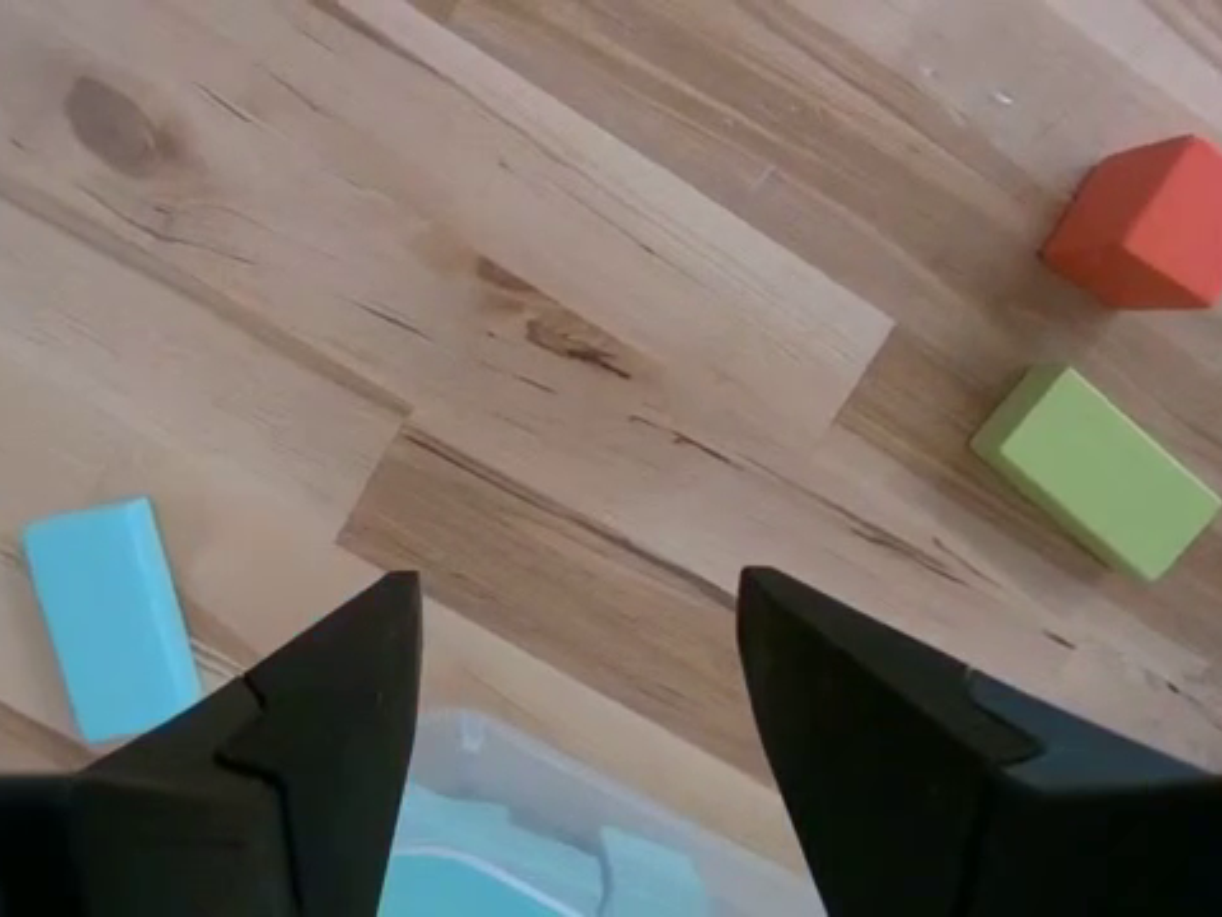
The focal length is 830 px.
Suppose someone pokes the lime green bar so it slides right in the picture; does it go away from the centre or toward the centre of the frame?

Away from the centre

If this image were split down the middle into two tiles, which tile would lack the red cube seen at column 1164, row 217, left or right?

Left

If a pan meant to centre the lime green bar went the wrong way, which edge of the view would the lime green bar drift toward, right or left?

Right

